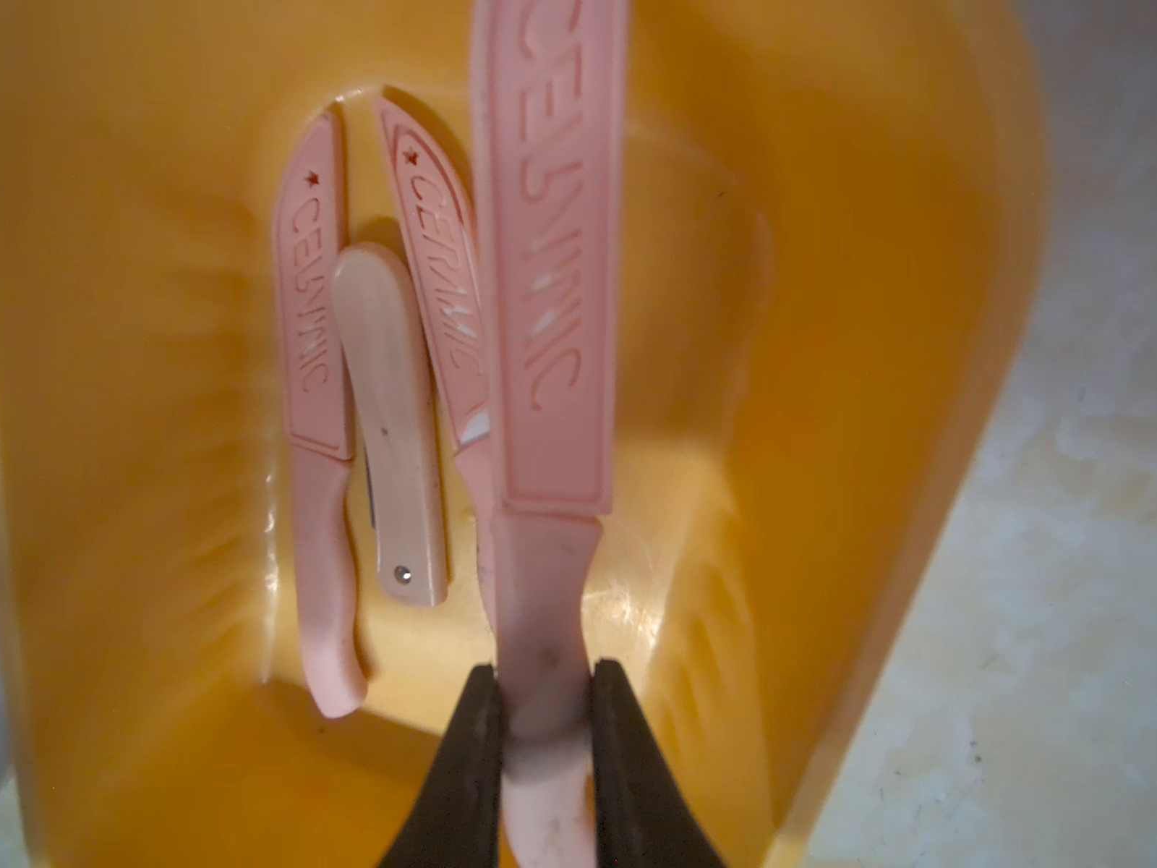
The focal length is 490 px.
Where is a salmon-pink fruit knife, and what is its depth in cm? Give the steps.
Location: (307, 221)
Endpoints: (304, 136), (331, 716)
Size in pixels = sqrt((331 - 304)^2 + (716 - 136)^2) = 581 px
Physical size: about 17.5 cm
Distance from the camera = focal length * physical size / size in pixels = 490 * 17.5 / 581 = 14.8 cm
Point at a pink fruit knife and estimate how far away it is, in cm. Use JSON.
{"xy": [428, 188], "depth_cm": 13.4}
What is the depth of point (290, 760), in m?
0.182
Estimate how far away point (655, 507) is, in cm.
14.5
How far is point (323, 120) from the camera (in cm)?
13.2
